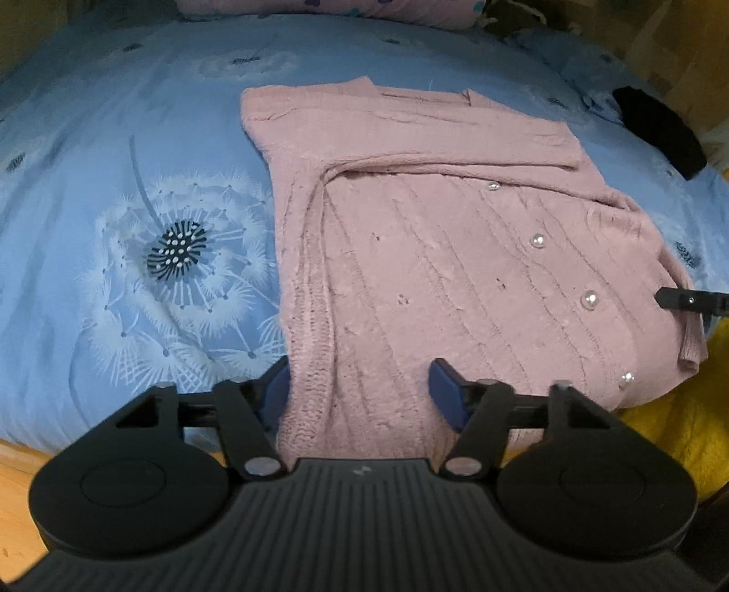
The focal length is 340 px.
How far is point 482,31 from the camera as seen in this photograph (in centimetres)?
89.5

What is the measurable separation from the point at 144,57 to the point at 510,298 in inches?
28.33

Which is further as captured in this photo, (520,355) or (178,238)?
(178,238)

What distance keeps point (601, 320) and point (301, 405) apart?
196mm

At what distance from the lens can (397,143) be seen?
282 mm

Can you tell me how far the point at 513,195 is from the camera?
11.06 inches

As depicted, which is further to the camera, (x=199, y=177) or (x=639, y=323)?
(x=199, y=177)

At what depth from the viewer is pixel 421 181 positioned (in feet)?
0.899

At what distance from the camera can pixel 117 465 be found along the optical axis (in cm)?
4.8

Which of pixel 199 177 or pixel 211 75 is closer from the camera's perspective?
pixel 199 177

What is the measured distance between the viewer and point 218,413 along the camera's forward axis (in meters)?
0.079

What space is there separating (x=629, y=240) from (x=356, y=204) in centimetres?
29.2

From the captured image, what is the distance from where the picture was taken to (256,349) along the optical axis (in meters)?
0.162

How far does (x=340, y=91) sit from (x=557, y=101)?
0.482m

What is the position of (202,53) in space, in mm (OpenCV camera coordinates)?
(-283, -405, 444)

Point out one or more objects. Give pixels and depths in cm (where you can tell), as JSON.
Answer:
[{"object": "bed", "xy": [90, 137], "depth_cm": 28.2}, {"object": "sweater", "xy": [437, 255], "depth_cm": 21.5}, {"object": "black cloth", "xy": [655, 127]}]

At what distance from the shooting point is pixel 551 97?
1.805 ft

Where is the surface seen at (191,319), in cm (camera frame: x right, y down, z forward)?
(-9.2, 1.8, 16.5)
